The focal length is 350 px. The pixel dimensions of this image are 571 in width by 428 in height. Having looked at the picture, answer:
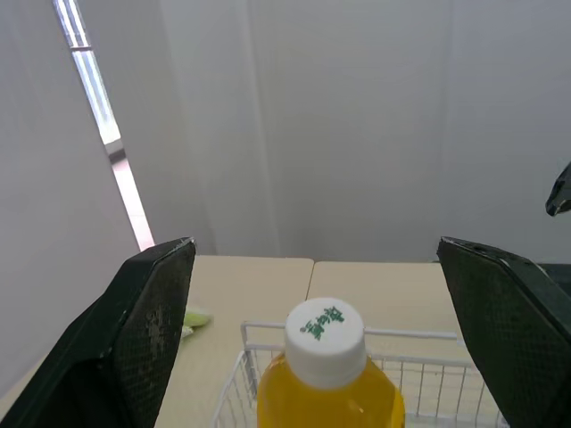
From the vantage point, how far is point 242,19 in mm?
794

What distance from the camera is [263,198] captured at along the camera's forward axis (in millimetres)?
958

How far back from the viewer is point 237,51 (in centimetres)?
81.6

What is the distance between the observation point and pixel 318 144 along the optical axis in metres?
0.887

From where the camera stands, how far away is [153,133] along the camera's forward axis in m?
0.840

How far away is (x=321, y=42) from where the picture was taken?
81.1 cm

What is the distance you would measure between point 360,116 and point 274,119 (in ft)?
0.695

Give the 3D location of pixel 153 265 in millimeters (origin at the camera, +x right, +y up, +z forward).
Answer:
(-28, -11, 73)

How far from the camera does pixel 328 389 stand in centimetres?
11.5

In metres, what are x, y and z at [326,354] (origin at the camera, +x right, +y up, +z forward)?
(0.012, -0.045, 0.114)

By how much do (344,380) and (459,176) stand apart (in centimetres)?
88.5

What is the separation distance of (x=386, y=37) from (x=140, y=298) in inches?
34.67

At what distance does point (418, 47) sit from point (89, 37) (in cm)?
73.2

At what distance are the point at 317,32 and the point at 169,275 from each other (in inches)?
33.55

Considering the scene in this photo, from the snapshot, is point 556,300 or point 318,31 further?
point 318,31

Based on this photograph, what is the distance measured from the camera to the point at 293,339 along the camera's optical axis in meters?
0.118

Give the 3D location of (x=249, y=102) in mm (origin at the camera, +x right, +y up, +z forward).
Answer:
(-94, 276, 858)

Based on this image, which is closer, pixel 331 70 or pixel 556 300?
pixel 556 300

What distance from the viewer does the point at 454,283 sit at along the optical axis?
9.2 centimetres

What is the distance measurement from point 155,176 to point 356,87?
541mm
